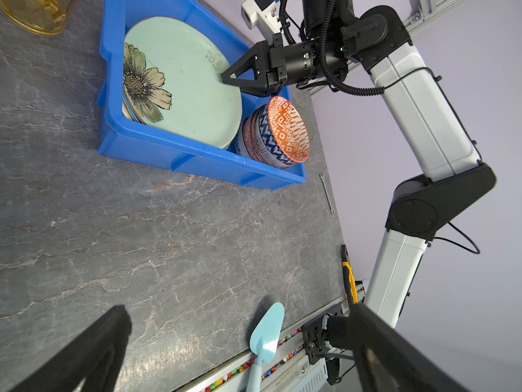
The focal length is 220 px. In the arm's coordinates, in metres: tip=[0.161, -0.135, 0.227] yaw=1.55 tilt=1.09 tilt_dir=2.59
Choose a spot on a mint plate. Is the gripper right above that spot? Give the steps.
Mint plate: pixel (188, 85)
Spot straight below the gripper: (91, 306)
Gap right in the image ≈ 0.064 m
Gap up in the image ≈ 0.308 m
Image right, in the arm's axes = (cos(yaw), sin(yaw)) = (cos(1.55), sin(1.55)) = (0.021, 1.000)
Image up, in the arm's axes = (-sin(yaw), cos(yaw)) = (-1.000, 0.021)
Move = gap right · image right + gap up · image up = 0.064 · (0.021, 1.000) + 0.308 · (-1.000, 0.021) = (-0.307, 0.070) m
New position = tip + move = (0.161, -0.135) + (-0.307, 0.070) = (-0.146, -0.065) m
Length of the move = √((-0.307)² + 0.070²) = 0.315 m
Lined up (within 0.02 m)? 0.315 ≥ 0.02, so no
